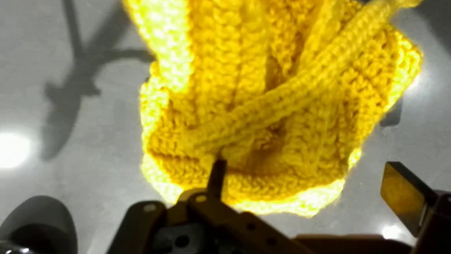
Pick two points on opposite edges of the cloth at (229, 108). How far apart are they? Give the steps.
Physical span: about 13.3 cm
Edge pixels: (139, 108), (391, 108)
Span in pixels = 391 - 139 = 252 px
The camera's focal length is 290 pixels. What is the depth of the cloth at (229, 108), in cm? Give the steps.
Depth = focal length * physical span / span in pixels = 290 * 13.3 / 252 = 15.3 cm
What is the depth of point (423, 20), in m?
0.20
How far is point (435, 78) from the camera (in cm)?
21.4
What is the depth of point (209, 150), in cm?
14.6
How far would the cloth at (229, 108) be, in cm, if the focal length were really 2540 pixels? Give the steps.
Depth = focal length * physical span / span in pixels = 2540 * 13.3 / 252 = 134.1 cm
